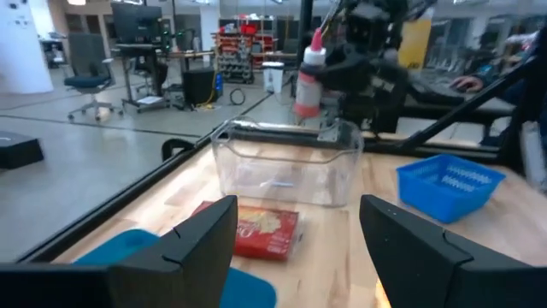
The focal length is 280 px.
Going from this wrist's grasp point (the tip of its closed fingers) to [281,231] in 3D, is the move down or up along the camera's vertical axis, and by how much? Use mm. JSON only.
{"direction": "down", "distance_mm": 82}

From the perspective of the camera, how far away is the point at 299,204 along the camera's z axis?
469 mm

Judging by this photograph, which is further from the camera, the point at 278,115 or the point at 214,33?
the point at 214,33

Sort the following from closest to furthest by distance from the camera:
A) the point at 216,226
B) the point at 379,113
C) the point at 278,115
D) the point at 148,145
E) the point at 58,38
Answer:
1. the point at 216,226
2. the point at 379,113
3. the point at 148,145
4. the point at 278,115
5. the point at 58,38

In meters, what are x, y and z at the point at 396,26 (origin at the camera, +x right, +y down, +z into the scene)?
(0.190, -0.204, 0.434)

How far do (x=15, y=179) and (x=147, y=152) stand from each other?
1.035 meters

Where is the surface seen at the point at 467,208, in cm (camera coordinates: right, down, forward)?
(30.7, 8.3, 43.9)

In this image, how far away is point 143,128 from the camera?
3.572m

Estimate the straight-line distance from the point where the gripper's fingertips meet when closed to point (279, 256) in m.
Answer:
0.253

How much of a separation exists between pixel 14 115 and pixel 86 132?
1476 millimetres

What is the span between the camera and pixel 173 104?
4416 mm

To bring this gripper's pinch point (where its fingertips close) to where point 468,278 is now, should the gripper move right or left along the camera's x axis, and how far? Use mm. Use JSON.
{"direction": "right", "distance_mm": 29}

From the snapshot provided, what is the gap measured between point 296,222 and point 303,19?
2.915 feet

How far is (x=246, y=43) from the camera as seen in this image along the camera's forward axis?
15.930ft

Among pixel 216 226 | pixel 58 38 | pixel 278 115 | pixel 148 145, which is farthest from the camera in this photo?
pixel 58 38

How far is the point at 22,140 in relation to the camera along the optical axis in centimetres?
258.4

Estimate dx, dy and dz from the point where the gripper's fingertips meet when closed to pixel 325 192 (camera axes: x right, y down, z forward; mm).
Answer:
(70, 39, 343)

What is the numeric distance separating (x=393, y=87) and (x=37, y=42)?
5.970 m

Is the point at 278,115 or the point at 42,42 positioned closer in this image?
the point at 278,115

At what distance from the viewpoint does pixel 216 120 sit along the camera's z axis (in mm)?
3959

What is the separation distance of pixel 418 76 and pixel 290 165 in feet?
2.586

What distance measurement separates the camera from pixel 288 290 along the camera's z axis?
309 millimetres

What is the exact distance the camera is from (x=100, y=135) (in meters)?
3.301

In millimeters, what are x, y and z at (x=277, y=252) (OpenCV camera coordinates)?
(2, 118, 339)

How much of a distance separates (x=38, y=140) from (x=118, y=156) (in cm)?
74.1

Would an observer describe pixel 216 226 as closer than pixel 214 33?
Yes

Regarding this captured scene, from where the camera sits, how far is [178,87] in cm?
480.6
